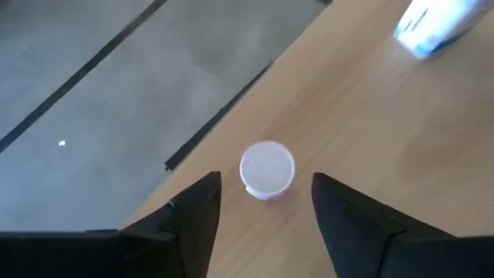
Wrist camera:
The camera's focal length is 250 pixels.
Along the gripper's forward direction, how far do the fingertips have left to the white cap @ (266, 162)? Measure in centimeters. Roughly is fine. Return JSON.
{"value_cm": 1}
